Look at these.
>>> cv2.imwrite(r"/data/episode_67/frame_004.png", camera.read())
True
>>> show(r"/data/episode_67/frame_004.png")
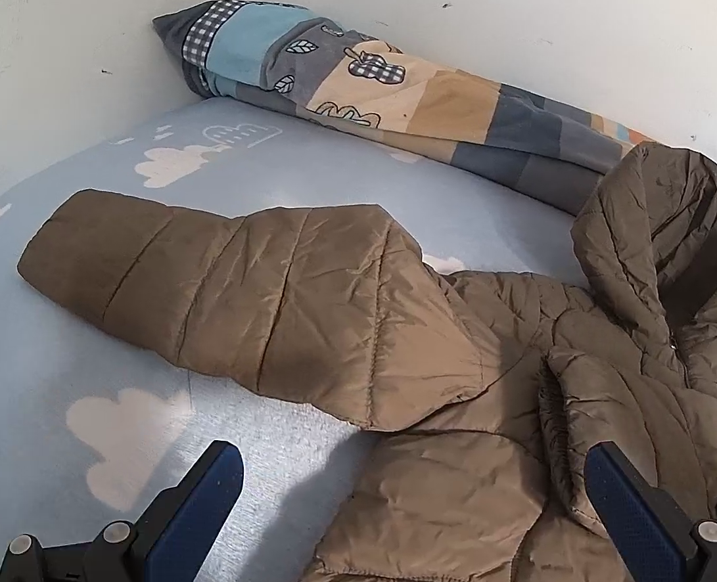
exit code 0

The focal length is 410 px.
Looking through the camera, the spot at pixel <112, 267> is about 30 cm away.
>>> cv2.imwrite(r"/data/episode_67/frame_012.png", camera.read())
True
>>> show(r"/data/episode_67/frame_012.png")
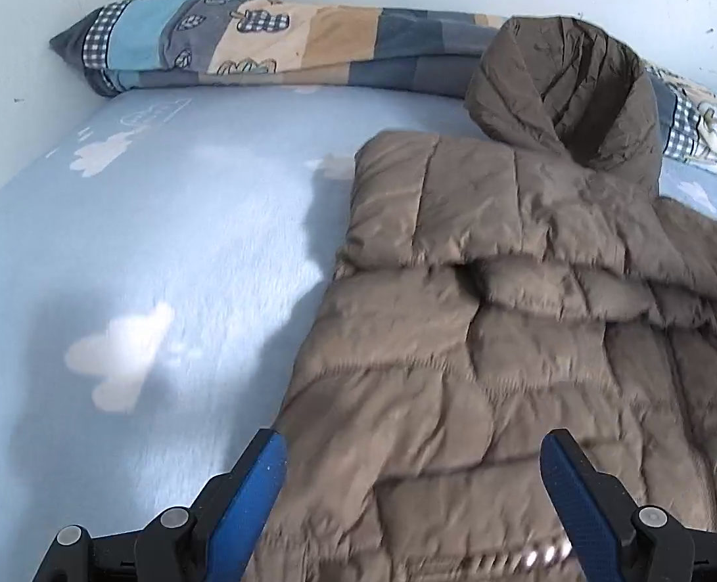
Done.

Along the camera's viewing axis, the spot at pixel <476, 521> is 15 cm out.
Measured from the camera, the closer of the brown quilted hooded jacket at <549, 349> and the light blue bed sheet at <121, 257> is the brown quilted hooded jacket.
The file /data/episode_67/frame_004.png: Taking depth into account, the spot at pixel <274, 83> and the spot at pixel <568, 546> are 79 cm apart.
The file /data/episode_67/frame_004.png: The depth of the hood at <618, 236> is 36 cm.
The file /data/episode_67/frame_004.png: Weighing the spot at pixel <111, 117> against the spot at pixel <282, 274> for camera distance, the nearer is the spot at pixel <282, 274>.
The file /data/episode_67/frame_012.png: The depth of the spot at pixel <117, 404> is 23 cm.
